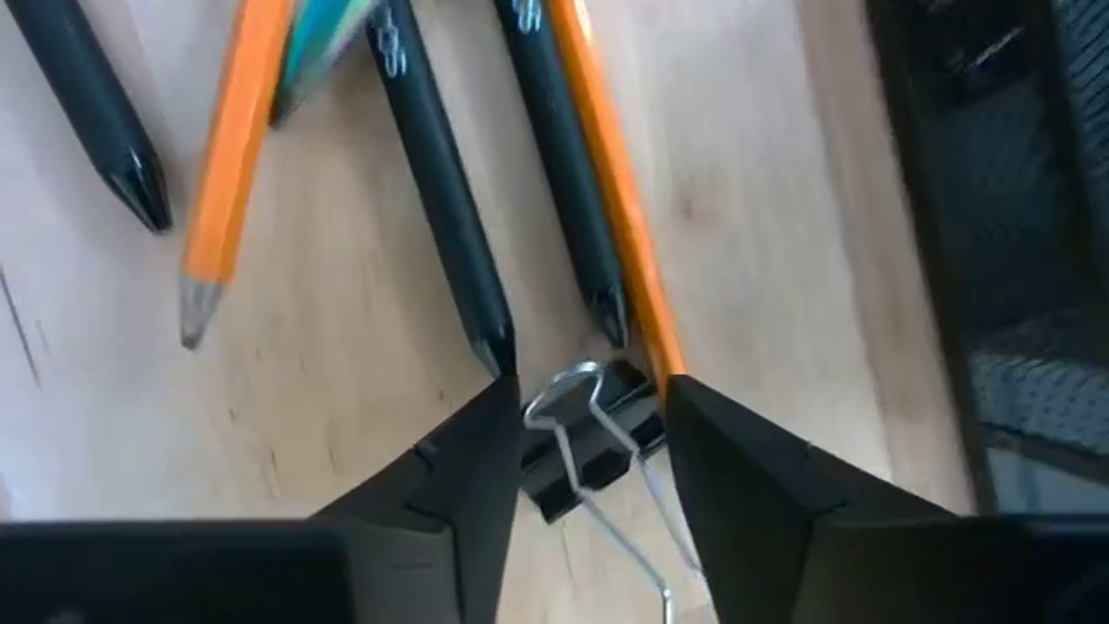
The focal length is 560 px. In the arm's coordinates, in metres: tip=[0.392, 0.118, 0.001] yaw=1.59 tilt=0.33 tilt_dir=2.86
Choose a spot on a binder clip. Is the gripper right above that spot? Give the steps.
Binder clip: pixel (586, 448)
Going straight down, the gripper lands at: (596, 395)
Offset right in the image ~ -0.001 m
Offset up in the image ~ -0.012 m
Image right, in the arm's axes = (cos(yaw), sin(yaw)) = (cos(1.59), sin(1.59)) = (-0.019, 1.000)
Image up, in the arm's axes = (-sin(yaw), cos(yaw)) = (-1.000, -0.019)
Move = offset right * image right + offset up * image up = -0.001 * (-0.019, 1.000) + (-0.012) * (-1.000, -0.019) = (0.012, -0.001) m
New position = tip + move = (0.392, 0.118) + (0.012, -0.001) = (0.404, 0.117) m
Distance to move = sqrt(0.012**2 + (-0.001)**2) = 0.012 m
Lined up (within 0.02 m)? 0.012 < 0.02, so yes
